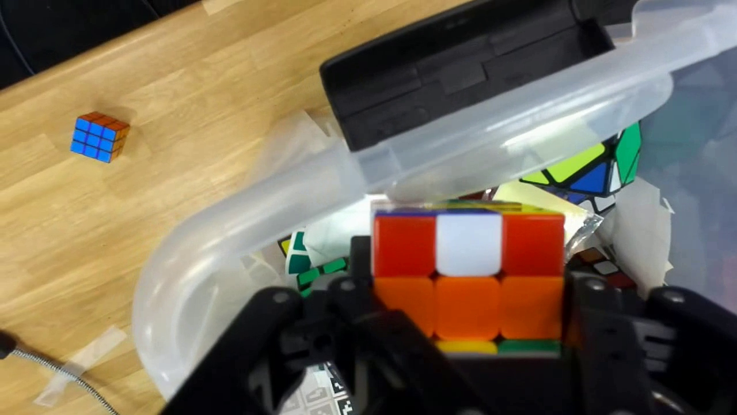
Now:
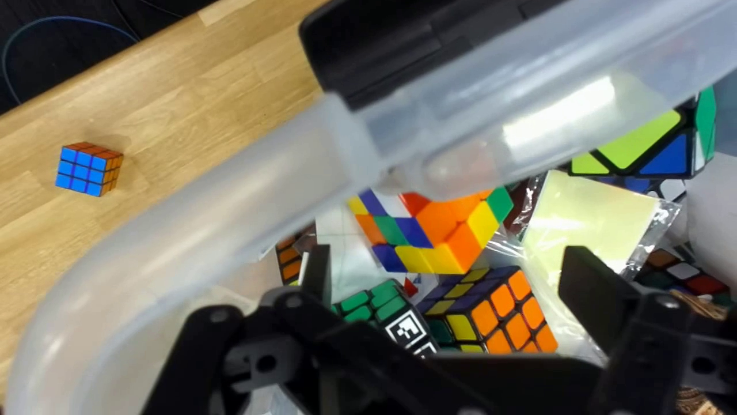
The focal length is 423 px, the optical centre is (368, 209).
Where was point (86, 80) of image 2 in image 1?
[98, 56]
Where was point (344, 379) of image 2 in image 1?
on the gripper
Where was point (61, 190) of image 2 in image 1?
[74, 154]
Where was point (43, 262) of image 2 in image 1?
[55, 214]
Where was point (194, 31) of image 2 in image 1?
[198, 19]
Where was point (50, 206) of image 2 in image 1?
[63, 165]
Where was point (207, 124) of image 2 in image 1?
[206, 103]
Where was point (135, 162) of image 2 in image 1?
[140, 132]
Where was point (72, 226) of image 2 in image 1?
[81, 185]
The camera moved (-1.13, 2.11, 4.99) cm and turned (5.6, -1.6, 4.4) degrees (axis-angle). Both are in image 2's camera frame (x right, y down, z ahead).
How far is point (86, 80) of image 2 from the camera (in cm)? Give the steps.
In image 1: (98, 56)
Lens distortion: small
Corrected for the turn = (98, 56) rotated by (-5.6, 1.6, -4.4) degrees = (112, 123)
Disparity in y = 123 - 80 = 43 px
Pixels from centre = 123 - 209 = -86 px
Depth = (focal length * move down - pixels from centre * move ahead) / disparity = (423 * 2.11 - (-86) * 4.99) / 43 = (892.53 - (-429.14)) / 43 = 1321.67 / 43 = 30.7 cm
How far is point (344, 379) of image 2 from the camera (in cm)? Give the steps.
In image 1: it moves with the camera, so can't triangulate
Depth ≈ 9.4 cm
